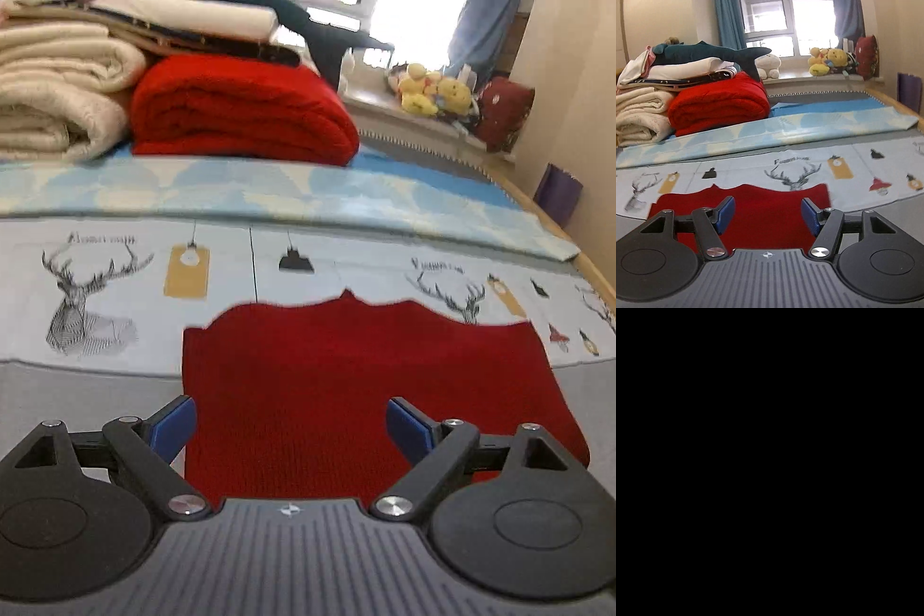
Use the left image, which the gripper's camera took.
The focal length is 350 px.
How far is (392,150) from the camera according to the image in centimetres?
119.6

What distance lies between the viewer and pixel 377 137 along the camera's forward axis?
129.3 cm

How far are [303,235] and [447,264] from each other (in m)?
0.301

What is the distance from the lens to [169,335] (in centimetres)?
39.8

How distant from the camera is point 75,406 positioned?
0.296 m

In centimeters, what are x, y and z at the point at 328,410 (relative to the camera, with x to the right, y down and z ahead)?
(2.1, 10.2, 34.3)

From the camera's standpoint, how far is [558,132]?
1.239 metres

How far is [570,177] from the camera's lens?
1.157m

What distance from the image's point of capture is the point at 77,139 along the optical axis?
63.6cm

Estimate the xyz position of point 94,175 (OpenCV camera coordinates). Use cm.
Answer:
(-46.4, -29.7, 63.6)

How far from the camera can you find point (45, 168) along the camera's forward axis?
619 millimetres

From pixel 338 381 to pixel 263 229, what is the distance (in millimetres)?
344

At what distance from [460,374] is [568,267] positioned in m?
0.818

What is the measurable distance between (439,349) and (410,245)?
31.1 centimetres

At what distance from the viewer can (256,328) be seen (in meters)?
0.400

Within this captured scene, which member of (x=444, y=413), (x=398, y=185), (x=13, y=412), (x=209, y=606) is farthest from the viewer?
(x=398, y=185)

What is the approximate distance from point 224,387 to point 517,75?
189.7 cm

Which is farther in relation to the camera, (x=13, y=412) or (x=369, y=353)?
(x=369, y=353)

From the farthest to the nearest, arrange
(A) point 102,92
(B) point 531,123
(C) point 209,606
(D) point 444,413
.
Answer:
(B) point 531,123 → (A) point 102,92 → (D) point 444,413 → (C) point 209,606

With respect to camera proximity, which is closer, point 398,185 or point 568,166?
point 398,185

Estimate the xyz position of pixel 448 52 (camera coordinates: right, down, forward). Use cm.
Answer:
(81.5, -145.9, 150.7)

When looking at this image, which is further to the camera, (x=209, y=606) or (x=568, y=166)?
(x=568, y=166)

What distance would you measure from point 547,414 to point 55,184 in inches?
38.56
